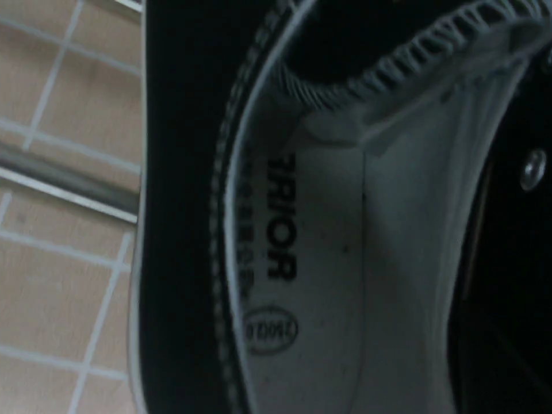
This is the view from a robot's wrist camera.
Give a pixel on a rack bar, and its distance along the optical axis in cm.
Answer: column 15, row 166, 21 centimeters
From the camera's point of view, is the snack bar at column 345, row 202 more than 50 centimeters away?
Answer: I can't answer that: there isn't a snack bar in the photo.
